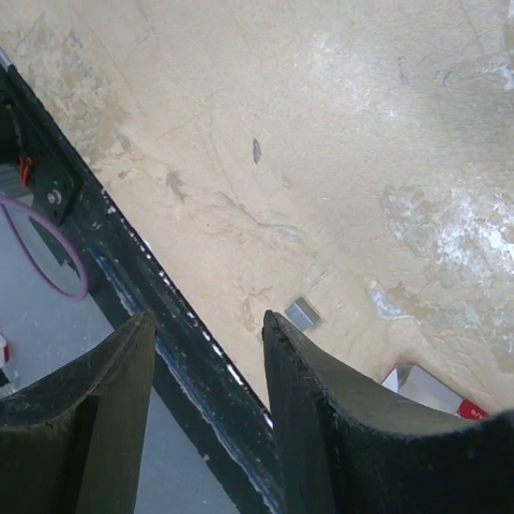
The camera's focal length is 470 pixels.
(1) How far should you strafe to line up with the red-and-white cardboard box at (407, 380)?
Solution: Should be 10.9 centimetres right.
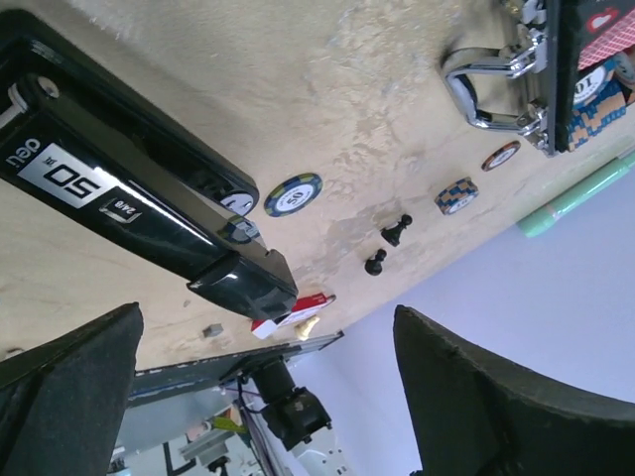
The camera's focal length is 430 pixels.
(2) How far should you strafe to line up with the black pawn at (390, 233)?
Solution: Should be 10.8 centimetres right.
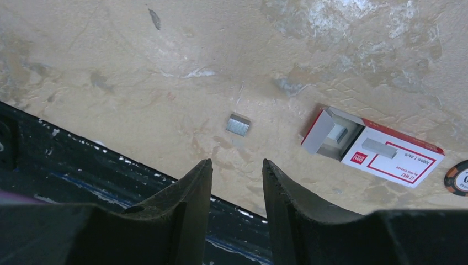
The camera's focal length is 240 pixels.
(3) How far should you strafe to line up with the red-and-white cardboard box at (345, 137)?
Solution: Should be 8.9 centimetres right.
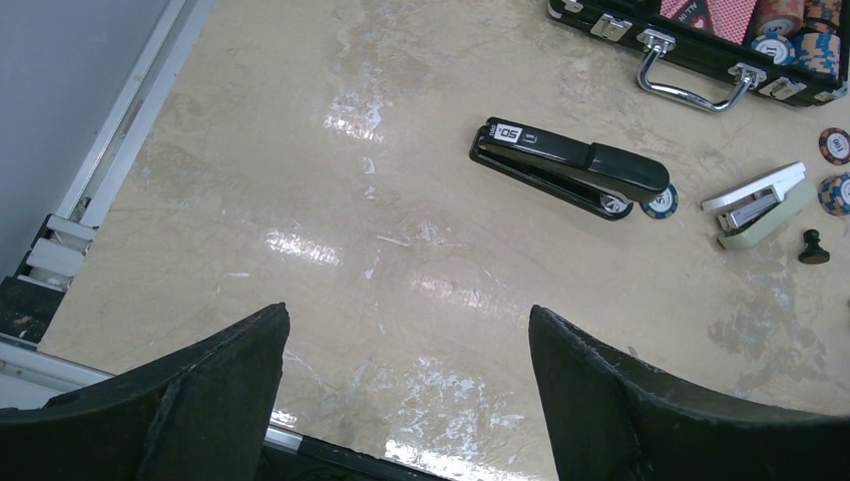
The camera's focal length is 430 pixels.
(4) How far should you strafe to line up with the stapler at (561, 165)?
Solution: Should be 10.7 centimetres right.
